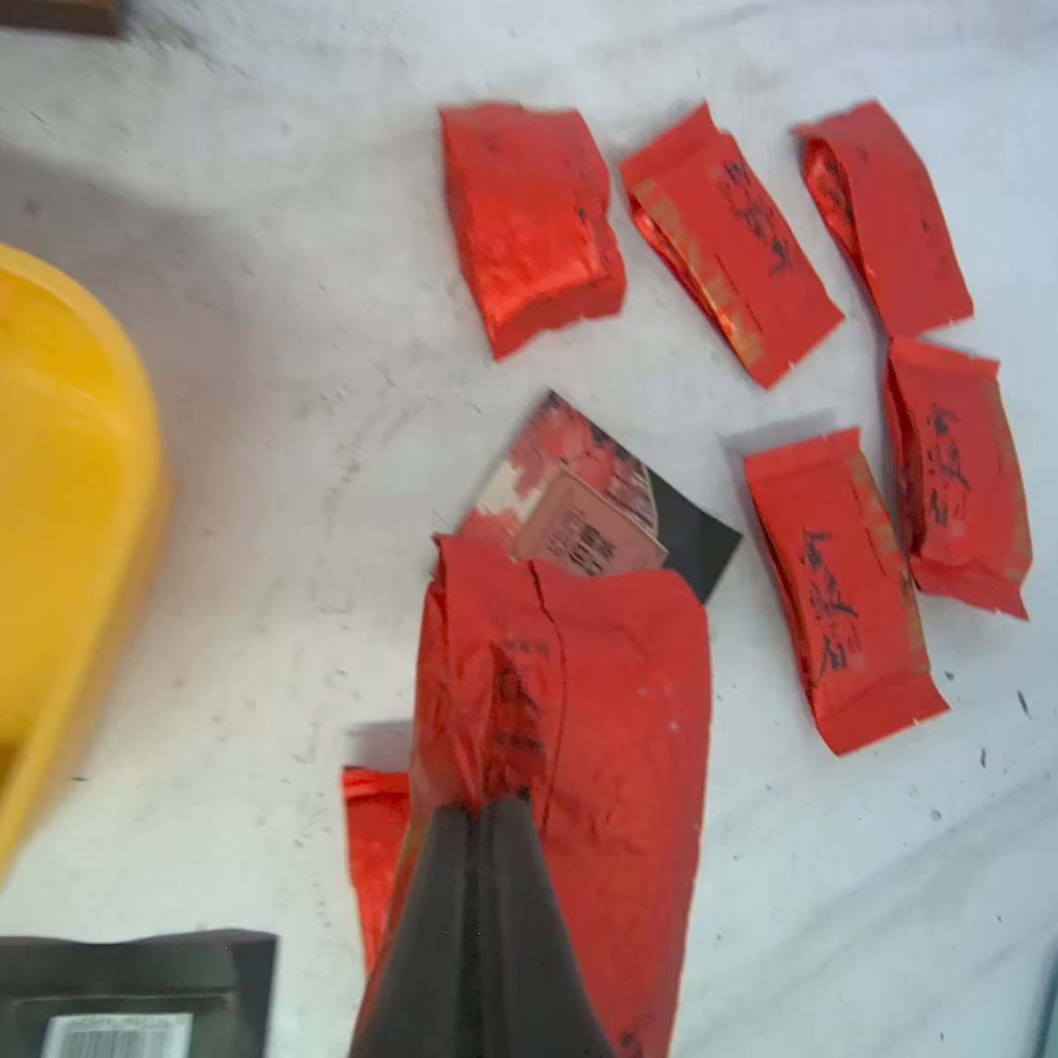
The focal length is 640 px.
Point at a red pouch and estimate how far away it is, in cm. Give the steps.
Location: (842, 571)
Opposite edges: (784, 609), (909, 573)
Apparent size = sqrt((909 - 784)^2 + (609 - 573)^2) = 130 px
Actual size: about 5.2 cm
Distance from the camera = focal length * actual size / apparent size = 640 * 5.2 / 130 = 25.6 cm
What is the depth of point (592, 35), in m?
0.286
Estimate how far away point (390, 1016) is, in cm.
6.1
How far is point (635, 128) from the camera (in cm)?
28.0
